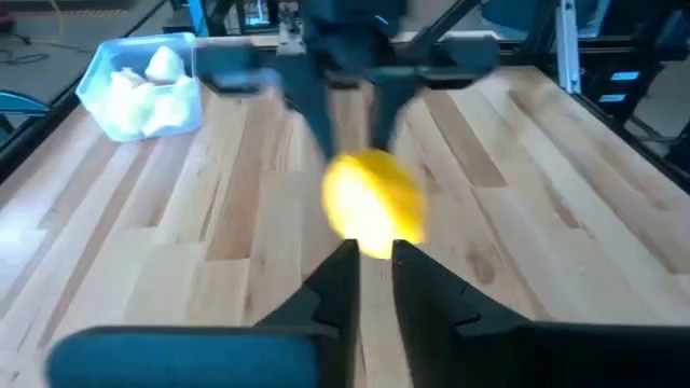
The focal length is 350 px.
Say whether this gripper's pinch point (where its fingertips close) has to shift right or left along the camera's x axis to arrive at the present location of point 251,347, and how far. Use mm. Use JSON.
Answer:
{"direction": "left", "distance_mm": 20}

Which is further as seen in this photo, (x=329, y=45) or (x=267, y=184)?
(x=267, y=184)

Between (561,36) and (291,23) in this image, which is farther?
(291,23)

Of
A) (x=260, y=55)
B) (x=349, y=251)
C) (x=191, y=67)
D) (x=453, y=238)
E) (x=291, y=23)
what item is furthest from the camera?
(x=291, y=23)

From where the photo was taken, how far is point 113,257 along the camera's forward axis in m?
0.30

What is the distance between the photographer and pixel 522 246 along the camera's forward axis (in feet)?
1.02

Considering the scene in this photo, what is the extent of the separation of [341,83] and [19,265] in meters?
0.31

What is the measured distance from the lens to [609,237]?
0.32 meters

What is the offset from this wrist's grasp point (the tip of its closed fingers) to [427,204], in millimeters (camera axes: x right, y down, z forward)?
(70, -12, 241)

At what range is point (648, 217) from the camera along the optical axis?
1.110 feet

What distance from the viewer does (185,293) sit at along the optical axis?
10.83 inches

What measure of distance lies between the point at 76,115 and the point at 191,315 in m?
0.38

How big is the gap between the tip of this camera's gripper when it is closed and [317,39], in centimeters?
15.0

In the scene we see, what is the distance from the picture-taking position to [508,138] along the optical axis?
43.7 centimetres

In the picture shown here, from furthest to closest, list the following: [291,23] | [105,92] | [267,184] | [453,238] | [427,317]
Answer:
[291,23] → [105,92] → [267,184] → [453,238] → [427,317]

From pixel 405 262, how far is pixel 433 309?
2.1 cm

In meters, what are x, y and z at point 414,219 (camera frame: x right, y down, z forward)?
(0.035, 0.012, 0.181)

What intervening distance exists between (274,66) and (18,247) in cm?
29.4

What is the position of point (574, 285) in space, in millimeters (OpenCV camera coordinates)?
(185, 72, 282)

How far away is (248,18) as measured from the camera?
2.50 meters

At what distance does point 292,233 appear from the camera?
32.1 cm

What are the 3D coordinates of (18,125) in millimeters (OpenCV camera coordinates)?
(-428, -93, 451)

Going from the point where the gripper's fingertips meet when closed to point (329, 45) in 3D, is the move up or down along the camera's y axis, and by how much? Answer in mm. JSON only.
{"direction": "up", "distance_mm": 109}

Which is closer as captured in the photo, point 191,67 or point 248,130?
point 248,130

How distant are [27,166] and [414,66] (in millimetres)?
440

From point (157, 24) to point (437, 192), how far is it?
151.27 inches

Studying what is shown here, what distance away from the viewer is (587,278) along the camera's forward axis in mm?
287
